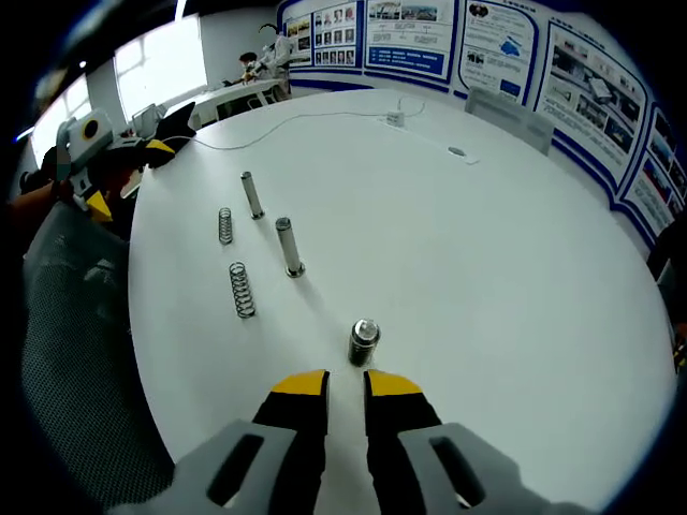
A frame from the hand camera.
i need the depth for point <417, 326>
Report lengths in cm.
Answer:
Approx. 16.9 cm
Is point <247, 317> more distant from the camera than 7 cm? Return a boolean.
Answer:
True
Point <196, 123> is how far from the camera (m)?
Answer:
Approx. 1.636 m
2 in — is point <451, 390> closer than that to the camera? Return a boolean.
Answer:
False
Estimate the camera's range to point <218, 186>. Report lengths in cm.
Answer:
Approx. 29.3 cm
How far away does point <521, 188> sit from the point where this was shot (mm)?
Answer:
Approx. 331 mm
